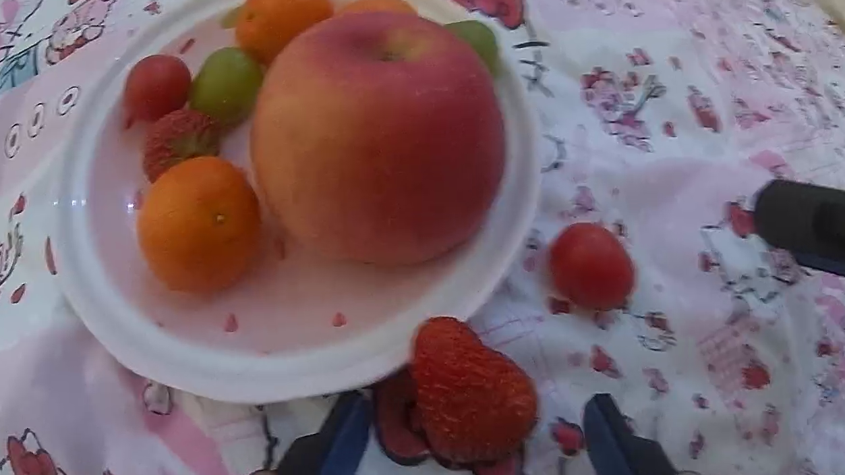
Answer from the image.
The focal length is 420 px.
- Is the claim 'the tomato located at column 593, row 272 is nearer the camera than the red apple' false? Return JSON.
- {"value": "yes"}
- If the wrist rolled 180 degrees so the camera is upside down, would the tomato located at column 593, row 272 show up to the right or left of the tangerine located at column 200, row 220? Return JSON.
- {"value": "left"}
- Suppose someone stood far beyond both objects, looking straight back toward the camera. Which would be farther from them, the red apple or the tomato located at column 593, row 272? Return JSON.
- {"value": "the red apple"}
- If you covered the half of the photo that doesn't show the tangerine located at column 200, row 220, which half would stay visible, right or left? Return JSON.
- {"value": "left"}
